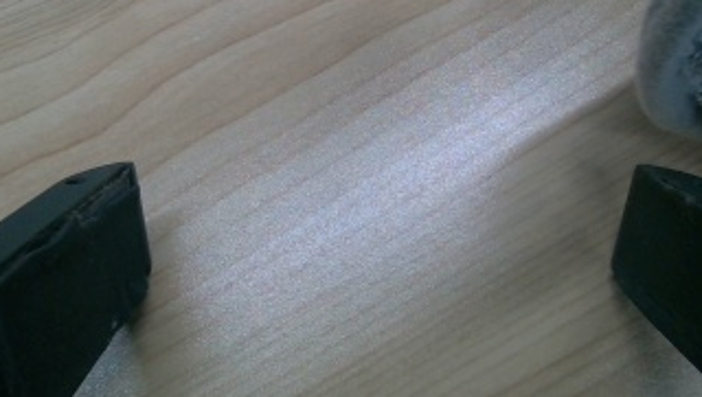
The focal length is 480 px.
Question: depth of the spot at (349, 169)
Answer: 10.5 centimetres.

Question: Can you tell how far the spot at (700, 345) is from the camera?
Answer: 7.0 centimetres.

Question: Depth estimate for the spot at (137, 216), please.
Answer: 8.2 centimetres.

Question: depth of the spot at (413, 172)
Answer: 10.5 centimetres.

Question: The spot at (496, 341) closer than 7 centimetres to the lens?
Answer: No.

